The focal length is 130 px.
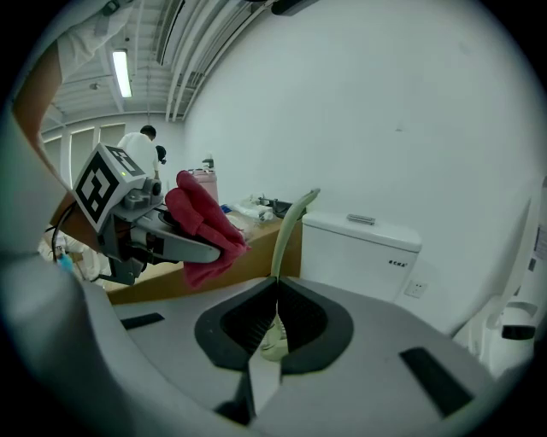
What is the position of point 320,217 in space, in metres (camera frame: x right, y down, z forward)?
(0.159, 0.005, 0.428)

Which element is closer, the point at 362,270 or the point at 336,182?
the point at 362,270

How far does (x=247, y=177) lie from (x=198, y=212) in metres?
0.964

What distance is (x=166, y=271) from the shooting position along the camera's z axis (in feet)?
0.872

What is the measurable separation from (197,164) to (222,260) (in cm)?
253.4

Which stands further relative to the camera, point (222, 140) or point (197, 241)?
point (222, 140)

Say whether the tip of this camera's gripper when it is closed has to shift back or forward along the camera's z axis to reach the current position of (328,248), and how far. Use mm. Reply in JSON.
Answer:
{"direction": "forward", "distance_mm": 283}

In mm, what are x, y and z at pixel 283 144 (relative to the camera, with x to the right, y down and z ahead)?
(51, -426, 712)

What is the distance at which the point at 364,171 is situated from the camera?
0.447m

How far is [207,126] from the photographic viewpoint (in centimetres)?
152.2

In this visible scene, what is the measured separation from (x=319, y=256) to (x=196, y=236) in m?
0.397

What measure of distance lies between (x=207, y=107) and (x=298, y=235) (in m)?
2.196

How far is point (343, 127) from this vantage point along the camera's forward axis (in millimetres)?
462

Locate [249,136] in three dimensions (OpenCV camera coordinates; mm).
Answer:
(-195, -621, 912)

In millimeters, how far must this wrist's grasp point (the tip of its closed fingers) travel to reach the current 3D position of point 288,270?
593

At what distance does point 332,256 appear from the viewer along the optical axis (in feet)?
1.253

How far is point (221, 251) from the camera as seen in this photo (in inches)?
5.72

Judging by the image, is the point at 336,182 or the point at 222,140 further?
the point at 222,140

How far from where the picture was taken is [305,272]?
1.579 feet

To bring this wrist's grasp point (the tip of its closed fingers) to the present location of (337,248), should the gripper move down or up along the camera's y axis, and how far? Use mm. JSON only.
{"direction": "down", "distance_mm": 49}

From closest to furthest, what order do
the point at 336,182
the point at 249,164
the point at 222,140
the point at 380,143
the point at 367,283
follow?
the point at 367,283
the point at 380,143
the point at 336,182
the point at 249,164
the point at 222,140

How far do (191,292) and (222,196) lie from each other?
1.306 metres

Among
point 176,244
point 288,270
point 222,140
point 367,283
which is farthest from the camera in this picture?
point 222,140

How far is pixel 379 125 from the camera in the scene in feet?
1.178

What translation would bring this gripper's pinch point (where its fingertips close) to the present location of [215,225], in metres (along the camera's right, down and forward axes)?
(-0.061, -0.041, 0.034)

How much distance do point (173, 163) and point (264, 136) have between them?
134.45 inches

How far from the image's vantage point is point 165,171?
2.706 m
